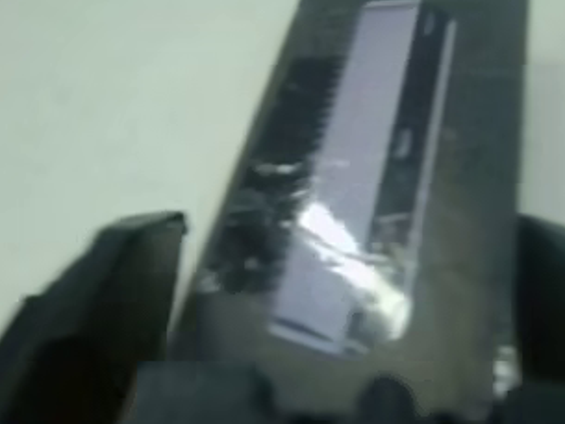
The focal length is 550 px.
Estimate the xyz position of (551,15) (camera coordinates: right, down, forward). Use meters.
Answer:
(0.076, -0.056, 0.155)

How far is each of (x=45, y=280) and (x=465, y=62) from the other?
10.7 centimetres

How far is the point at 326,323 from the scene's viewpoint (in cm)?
8.5

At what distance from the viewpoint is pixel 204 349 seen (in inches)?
3.44

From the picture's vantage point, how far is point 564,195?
0.119 meters

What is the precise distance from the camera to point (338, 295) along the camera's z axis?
0.288 ft

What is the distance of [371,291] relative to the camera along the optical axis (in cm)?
8.7

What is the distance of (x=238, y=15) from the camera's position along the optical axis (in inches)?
7.18

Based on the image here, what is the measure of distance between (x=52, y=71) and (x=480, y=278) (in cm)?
15.1

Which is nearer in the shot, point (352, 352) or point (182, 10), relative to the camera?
point (352, 352)

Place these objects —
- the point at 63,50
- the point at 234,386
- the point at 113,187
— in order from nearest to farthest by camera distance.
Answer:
the point at 234,386
the point at 113,187
the point at 63,50

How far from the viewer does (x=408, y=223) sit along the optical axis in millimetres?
93

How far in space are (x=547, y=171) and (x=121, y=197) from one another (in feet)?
0.344

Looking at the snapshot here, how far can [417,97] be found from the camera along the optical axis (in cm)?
11.1

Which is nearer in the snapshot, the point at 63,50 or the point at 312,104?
the point at 312,104

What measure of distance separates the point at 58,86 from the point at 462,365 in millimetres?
150

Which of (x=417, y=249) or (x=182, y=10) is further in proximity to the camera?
(x=182, y=10)

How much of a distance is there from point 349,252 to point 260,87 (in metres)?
0.082

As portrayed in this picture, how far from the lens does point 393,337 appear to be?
3.20 inches

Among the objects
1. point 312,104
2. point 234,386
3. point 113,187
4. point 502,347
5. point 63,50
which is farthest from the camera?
point 63,50

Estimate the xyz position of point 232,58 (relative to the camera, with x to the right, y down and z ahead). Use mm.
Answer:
(-14, -45, 171)

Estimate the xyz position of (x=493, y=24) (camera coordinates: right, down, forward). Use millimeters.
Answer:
(46, -41, 119)

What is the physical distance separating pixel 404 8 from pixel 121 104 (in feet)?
0.280
